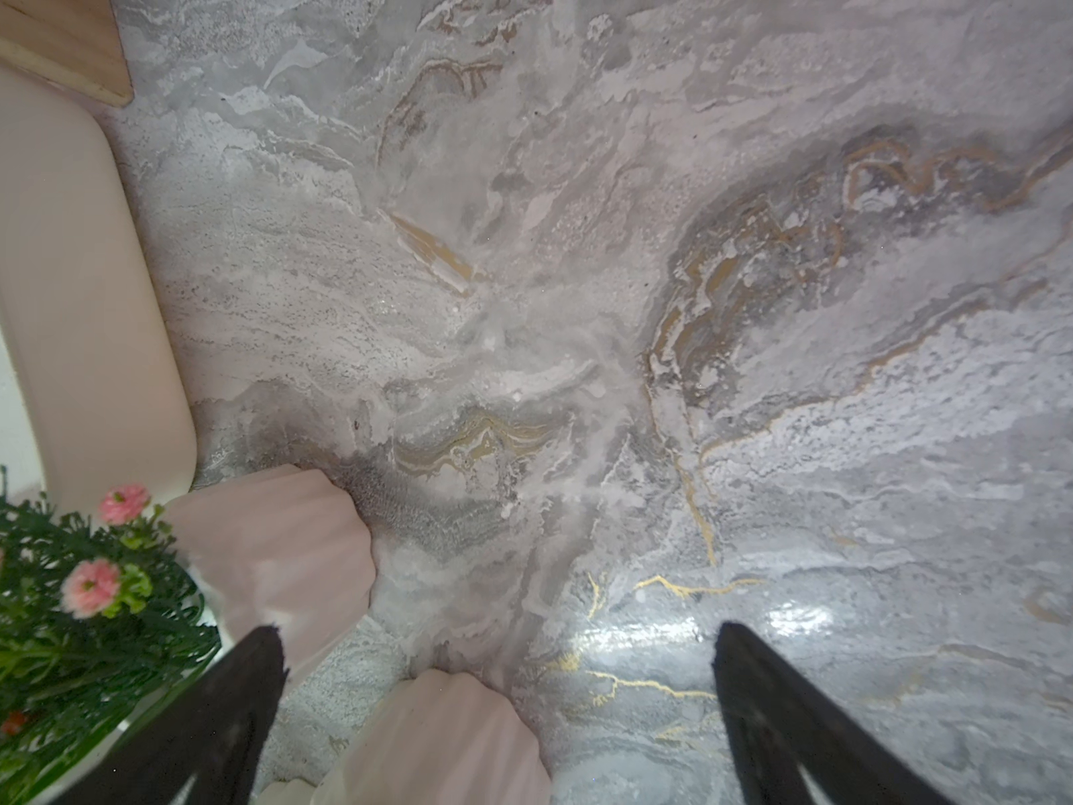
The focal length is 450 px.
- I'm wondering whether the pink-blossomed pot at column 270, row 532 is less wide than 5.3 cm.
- Nope
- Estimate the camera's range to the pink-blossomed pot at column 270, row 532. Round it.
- Approximately 18 cm.
